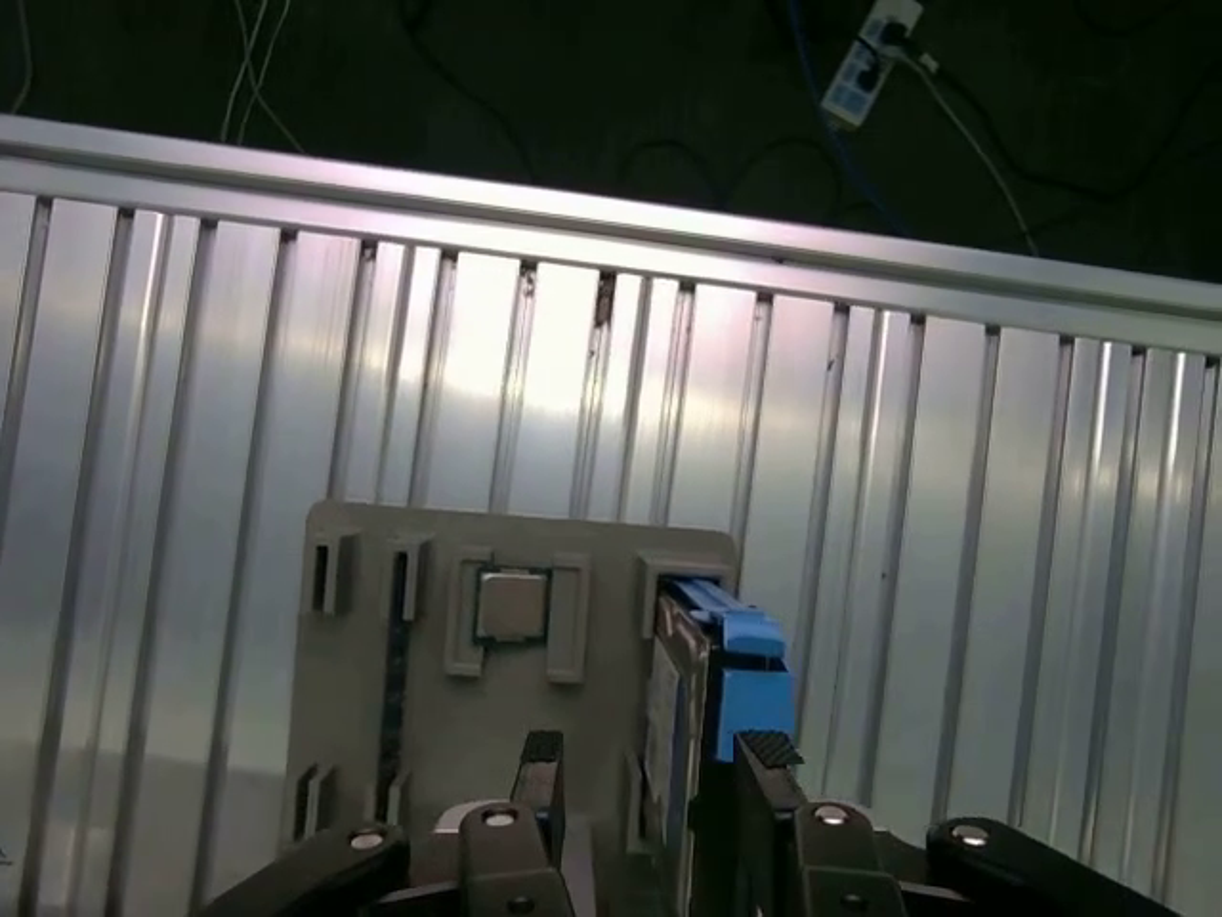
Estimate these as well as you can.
<question>Edge to edge, how wide is the small square silver chip at <512, 604>? No need to be exact. Answer in a sentence.</question>
<answer>The width of the small square silver chip at <512, 604> is 31 mm.</answer>
<question>What's the z-distance of the small square silver chip at <512, 604> from the camera? No need to be exact. Answer in a sentence.</question>
<answer>The distance between the lens and the small square silver chip at <512, 604> is 355 mm.</answer>
